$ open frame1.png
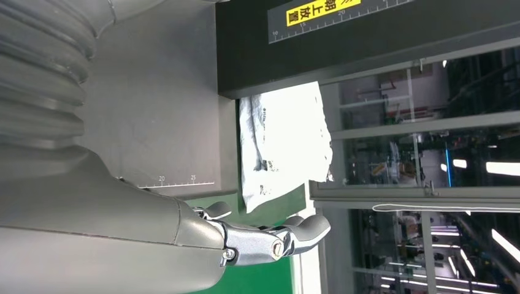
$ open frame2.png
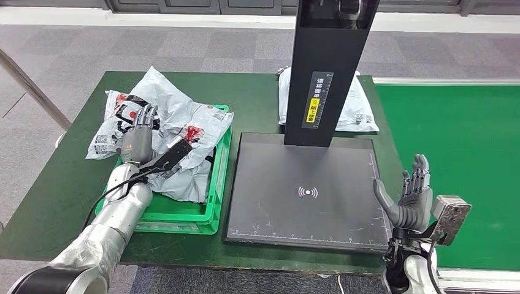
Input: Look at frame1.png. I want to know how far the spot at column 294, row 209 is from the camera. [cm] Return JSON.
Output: {"value_cm": 64}
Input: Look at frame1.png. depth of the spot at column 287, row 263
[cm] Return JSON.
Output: {"value_cm": 70}
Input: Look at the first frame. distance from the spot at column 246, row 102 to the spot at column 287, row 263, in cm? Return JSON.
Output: {"value_cm": 46}
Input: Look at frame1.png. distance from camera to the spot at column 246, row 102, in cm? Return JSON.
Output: {"value_cm": 45}
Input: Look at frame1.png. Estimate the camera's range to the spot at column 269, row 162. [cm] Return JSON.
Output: {"value_cm": 45}
